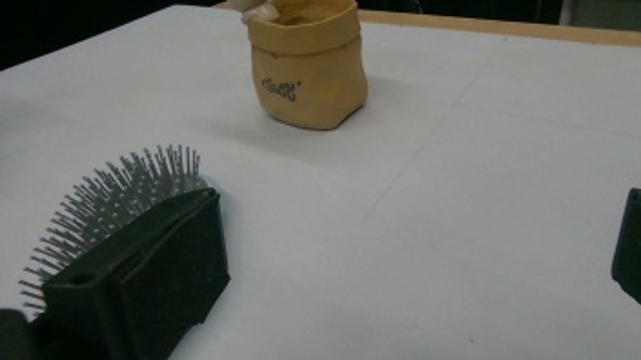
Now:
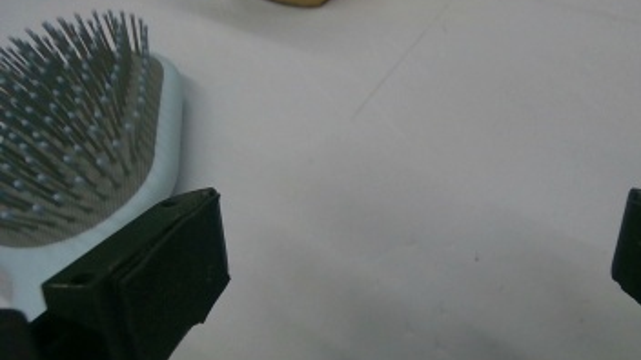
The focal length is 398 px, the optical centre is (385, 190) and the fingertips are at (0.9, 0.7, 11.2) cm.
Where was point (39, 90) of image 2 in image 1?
[107, 204]
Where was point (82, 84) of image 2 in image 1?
[138, 199]
